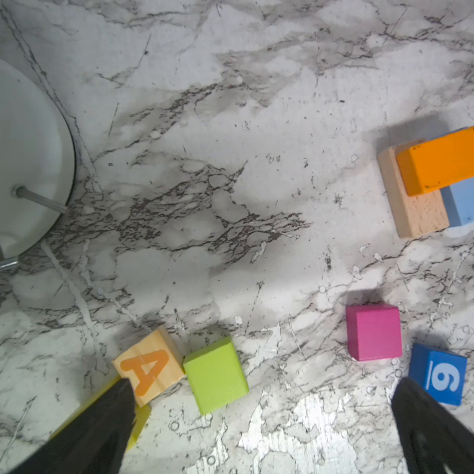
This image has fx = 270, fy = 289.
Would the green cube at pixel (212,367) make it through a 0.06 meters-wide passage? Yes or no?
Yes.
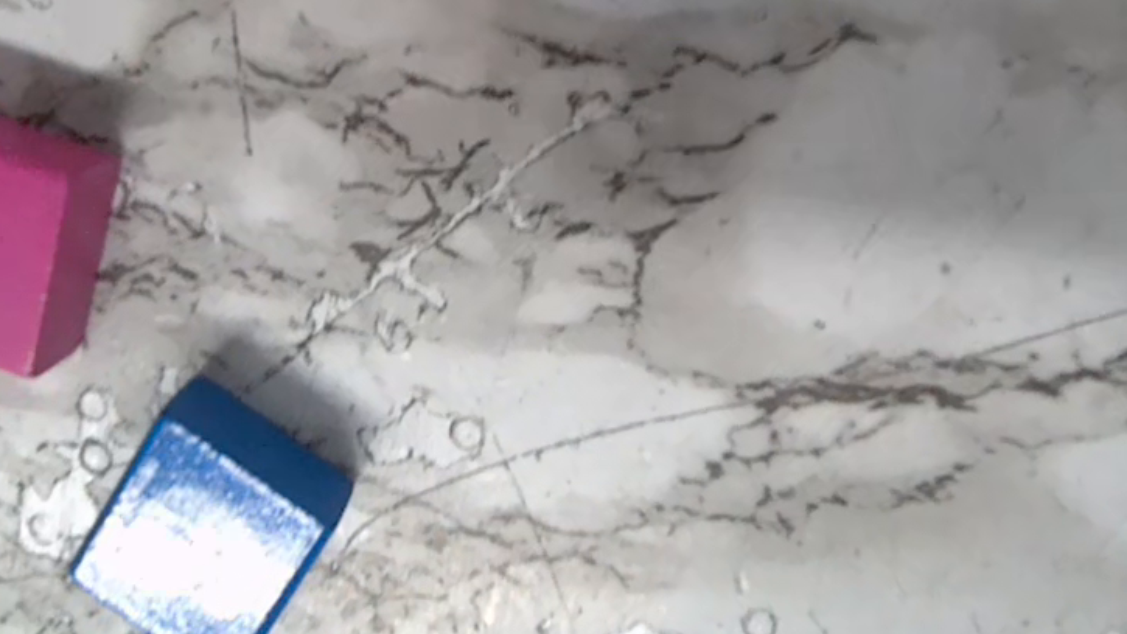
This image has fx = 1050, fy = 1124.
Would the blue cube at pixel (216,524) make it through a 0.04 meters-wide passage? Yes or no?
Yes.
